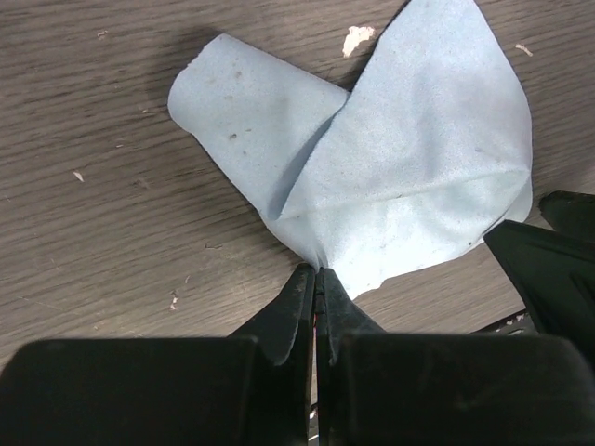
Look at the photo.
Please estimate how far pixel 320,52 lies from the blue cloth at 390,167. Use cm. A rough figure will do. Just about 4 centimetres.
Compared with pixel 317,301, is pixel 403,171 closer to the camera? no
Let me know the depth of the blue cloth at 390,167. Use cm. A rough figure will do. The blue cloth at 390,167 sits about 13 centimetres away.
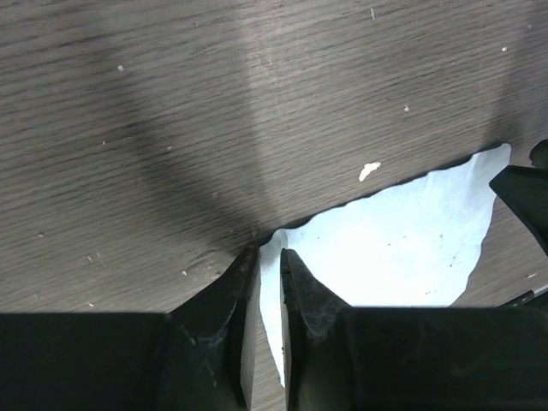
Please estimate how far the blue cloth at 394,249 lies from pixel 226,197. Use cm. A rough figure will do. Just about 10 centimetres.
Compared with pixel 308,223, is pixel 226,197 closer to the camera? yes
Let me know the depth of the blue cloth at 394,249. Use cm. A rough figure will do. The blue cloth at 394,249 sits about 19 centimetres away.
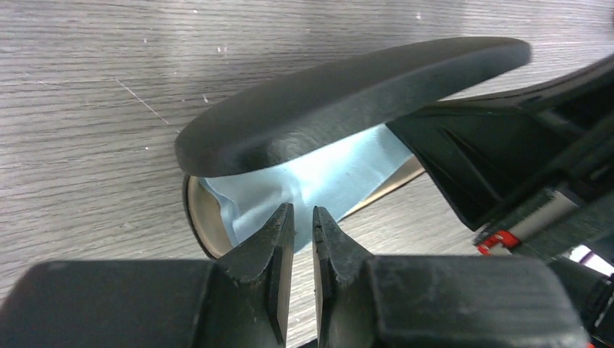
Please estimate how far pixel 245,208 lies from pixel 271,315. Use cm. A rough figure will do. Just about 8 centimetres.
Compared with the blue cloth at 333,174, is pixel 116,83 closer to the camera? yes
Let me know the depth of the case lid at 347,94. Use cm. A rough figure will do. The case lid at 347,94 sits about 9 centimetres away.
